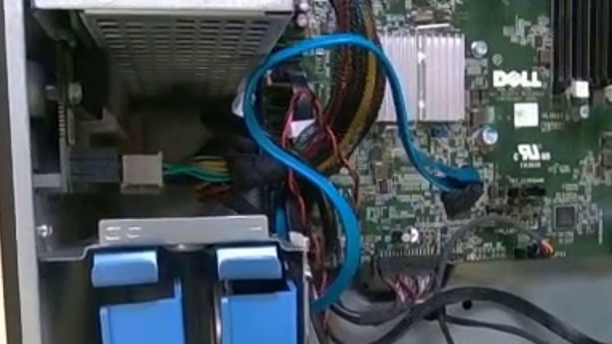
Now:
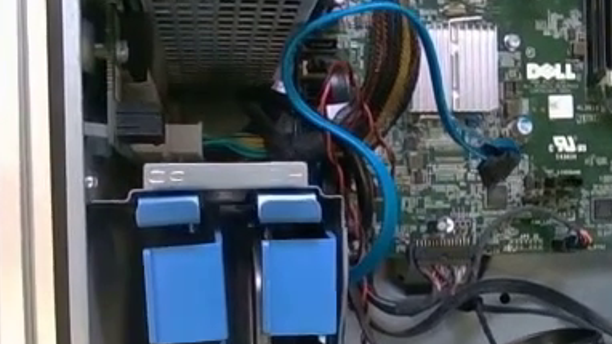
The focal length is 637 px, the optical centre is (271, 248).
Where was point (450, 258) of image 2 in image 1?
[415, 268]
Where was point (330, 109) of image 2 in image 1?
[295, 127]
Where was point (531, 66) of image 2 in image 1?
[497, 73]
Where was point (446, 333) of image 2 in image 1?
[409, 340]
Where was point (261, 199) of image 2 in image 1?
[221, 254]
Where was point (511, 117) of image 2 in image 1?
[477, 126]
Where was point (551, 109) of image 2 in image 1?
[517, 117]
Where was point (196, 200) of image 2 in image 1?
[154, 257]
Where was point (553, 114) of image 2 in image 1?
[518, 122]
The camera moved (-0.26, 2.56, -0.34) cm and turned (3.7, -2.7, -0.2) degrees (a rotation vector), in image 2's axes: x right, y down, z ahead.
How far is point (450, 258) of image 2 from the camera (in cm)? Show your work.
Same point in image 1: (415, 268)
Lens distortion: small
Corrected for the turn = (415, 268) rotated by (-3.7, 2.7, 0.2) degrees = (447, 310)
Shift in y = 310 - 258 = 52 px
Pixels from centre = 310 - 248 = 62 px
Depth = (focal length * move down - pixels from centre * move ahead) / shift = (637 * 2.56 - 62 * (-0.34)) / 52 = (1630.72 - (-21.08)) / 52 = 1651.8 / 52 = 31.8 cm
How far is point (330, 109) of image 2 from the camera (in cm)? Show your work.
Same point in image 1: (295, 127)
Lens distortion: small
Corrected for the turn = (295, 127) rotated by (-3.7, 2.7, 0.2) degrees = (325, 169)
Shift in y = 169 - 109 = 60 px
Pixels from centre = 169 - 248 = -79 px
Depth = (focal length * move down - pixels from centre * move ahead) / shift = (637 * 2.56 - (-79) * (-0.34)) / 60 = (1630.72 - 26.86) / 60 = 1603.86 / 60 = 26.7 cm
